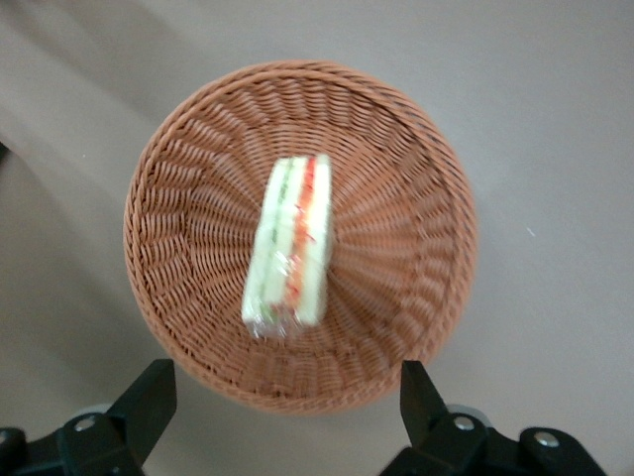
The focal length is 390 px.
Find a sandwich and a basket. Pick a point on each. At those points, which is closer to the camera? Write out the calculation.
Sandwich: at (288, 245), depth: about 27.4 cm
Basket: at (396, 178), depth: about 33.9 cm
Compare the depths: 27.4 < 33.9
Closer to the camera: sandwich
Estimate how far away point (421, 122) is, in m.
0.29
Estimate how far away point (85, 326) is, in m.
0.40
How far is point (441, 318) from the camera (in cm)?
30.9
